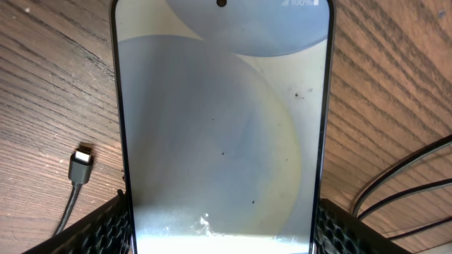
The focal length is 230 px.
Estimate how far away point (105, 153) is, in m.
0.134
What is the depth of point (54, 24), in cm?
8.5
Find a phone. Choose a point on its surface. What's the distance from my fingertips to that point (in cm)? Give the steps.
Where the fingertips would meet: pixel (224, 208), depth: about 9.5 cm
Phone: pixel (223, 61), depth: about 7.4 cm
Forward = object depth - fingertip depth = 7.4 - 9.5 = -2.1 cm
Right of the fingertips: about 0.0 cm
Down from the fingertips: about -5.5 cm
Distance = sqrt(forward^2 + right^2 + down^2) = sqrt((-2.1)^2 + 0.0^2 + (-5.5)^2) = 5.9 cm
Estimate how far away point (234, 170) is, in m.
0.083
